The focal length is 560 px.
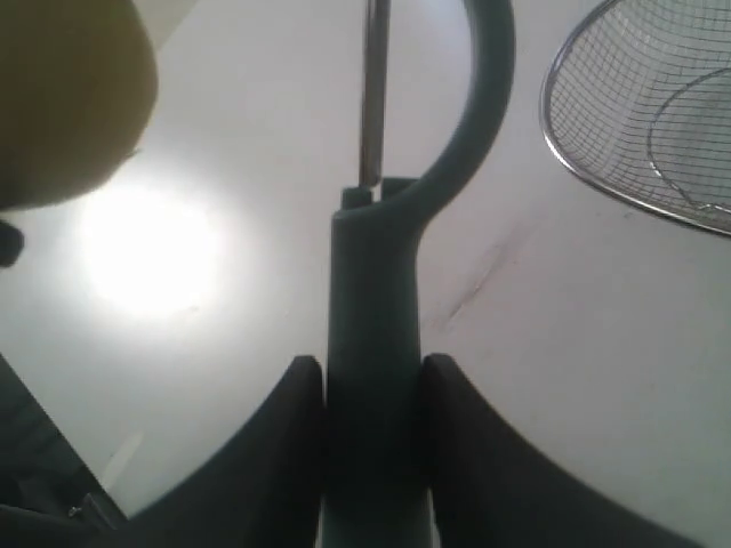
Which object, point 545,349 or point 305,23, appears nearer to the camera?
point 545,349

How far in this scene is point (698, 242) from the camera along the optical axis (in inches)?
12.58

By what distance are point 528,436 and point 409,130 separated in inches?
11.74

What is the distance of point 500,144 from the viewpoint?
444 mm

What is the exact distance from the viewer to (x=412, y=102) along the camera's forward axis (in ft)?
1.76

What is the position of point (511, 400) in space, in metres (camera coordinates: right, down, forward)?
(0.085, 0.087, 0.325)

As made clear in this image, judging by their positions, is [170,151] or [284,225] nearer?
[284,225]

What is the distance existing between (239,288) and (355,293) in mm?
425

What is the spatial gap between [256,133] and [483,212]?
1.139 ft

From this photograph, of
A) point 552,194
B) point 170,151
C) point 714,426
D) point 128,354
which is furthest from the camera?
point 170,151

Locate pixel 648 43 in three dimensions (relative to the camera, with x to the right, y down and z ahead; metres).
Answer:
(0.191, -0.138, 0.382)

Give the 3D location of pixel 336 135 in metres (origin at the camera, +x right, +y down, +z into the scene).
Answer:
(-0.028, -0.116, 0.574)

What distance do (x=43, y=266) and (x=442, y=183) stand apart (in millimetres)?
790

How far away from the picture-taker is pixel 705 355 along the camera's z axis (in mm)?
286

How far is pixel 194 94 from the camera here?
0.82 metres

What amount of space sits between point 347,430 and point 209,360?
407 mm

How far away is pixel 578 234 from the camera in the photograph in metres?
0.36

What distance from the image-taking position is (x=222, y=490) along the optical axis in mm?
72

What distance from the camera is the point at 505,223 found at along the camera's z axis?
0.40 m

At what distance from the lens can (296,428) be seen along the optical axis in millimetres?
93

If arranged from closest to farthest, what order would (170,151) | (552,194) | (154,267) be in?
(552,194) < (154,267) < (170,151)

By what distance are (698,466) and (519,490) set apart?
0.814ft

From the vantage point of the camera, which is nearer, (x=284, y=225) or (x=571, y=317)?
(x=571, y=317)
